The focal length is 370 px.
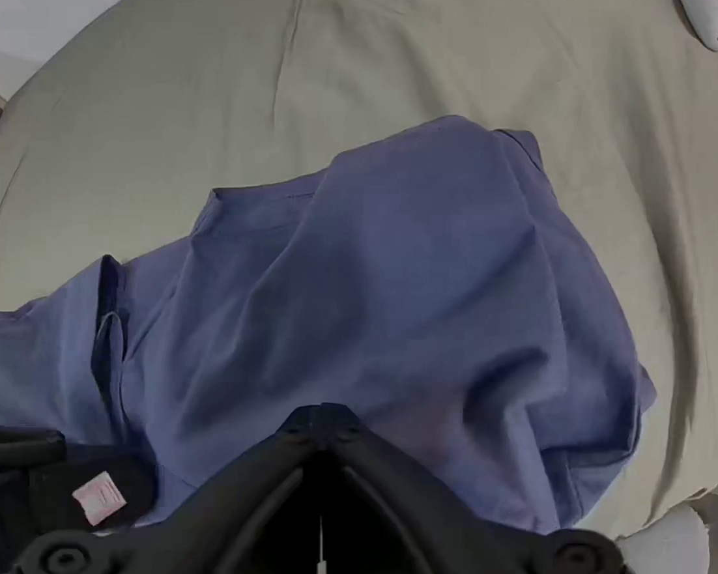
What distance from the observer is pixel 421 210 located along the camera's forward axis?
13.7 cm

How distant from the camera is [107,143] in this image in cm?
30.5

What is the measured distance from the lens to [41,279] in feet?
0.85

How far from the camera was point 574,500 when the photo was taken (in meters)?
0.11

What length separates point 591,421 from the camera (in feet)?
0.38

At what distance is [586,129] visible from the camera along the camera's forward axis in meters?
0.17

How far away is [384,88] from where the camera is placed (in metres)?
0.22

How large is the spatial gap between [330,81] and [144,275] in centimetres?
18.6

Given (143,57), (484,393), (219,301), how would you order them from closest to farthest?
(484,393), (219,301), (143,57)

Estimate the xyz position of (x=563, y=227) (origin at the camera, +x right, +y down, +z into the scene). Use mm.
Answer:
(87, -24, 141)

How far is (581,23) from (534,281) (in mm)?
240

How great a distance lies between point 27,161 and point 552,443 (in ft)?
2.22

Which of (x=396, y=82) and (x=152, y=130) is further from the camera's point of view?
(x=152, y=130)

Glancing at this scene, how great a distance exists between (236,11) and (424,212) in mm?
395

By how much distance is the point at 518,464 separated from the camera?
106mm

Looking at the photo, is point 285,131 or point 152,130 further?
point 152,130

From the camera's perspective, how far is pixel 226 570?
46 millimetres

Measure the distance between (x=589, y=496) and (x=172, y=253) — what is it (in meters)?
0.25

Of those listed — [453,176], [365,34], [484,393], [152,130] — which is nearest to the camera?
[484,393]

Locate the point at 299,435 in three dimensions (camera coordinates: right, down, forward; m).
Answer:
(-0.014, 0.037, 0.087)

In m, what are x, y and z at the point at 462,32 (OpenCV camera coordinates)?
(0.082, -0.184, 0.225)

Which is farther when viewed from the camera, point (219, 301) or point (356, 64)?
point (356, 64)

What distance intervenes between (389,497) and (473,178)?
0.12m
